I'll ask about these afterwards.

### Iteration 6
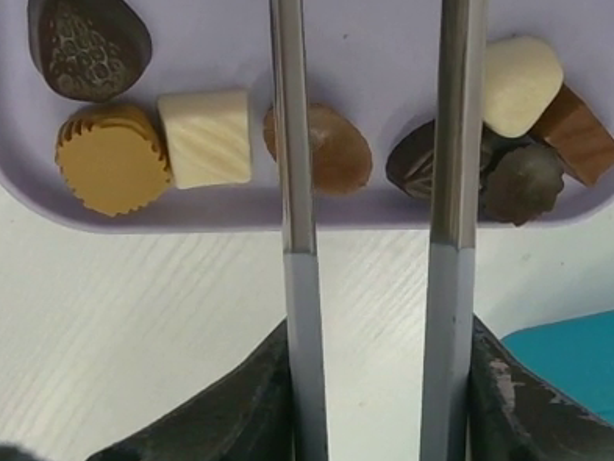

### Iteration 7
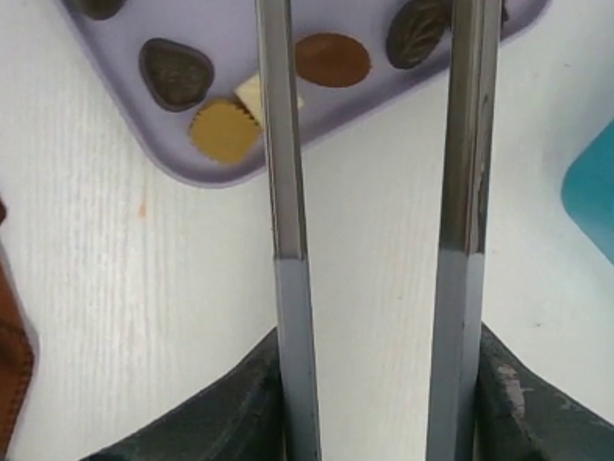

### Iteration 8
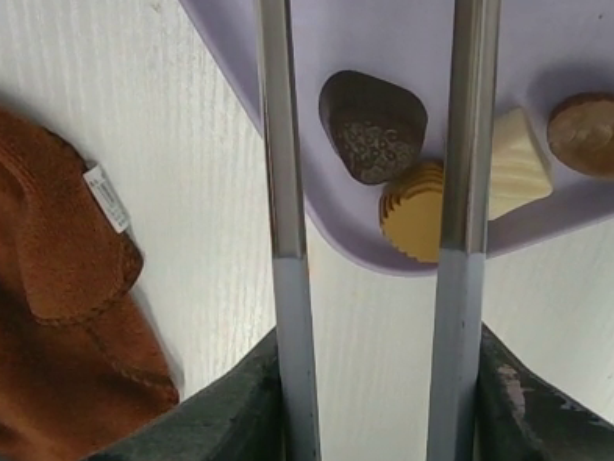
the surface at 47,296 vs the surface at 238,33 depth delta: 4 cm
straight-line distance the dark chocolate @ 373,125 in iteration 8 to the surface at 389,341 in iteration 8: 11 cm
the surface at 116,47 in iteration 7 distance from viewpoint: 31 cm
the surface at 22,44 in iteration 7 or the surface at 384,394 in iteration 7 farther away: the surface at 384,394 in iteration 7
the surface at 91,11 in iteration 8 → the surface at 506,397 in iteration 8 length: 16 cm
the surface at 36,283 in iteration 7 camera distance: 33 cm
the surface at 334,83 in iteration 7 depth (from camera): 31 cm
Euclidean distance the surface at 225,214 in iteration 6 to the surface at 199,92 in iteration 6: 4 cm
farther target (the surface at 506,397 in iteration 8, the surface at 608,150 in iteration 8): the surface at 608,150 in iteration 8
